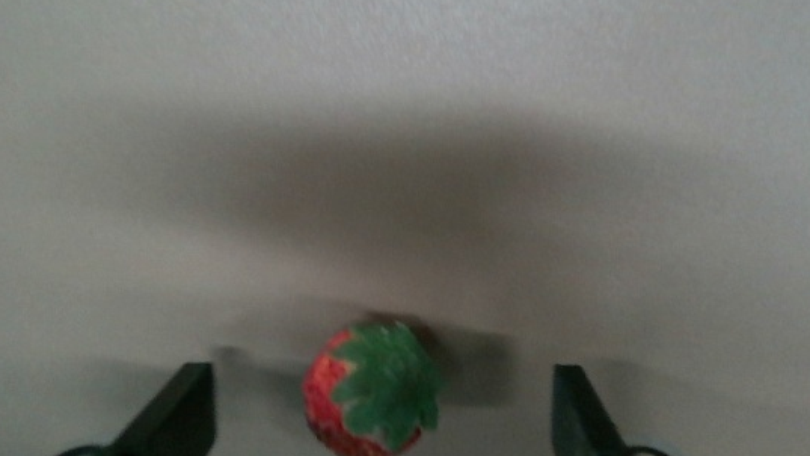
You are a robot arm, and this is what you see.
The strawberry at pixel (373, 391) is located 30 millimetres from the end effector's fingertips.
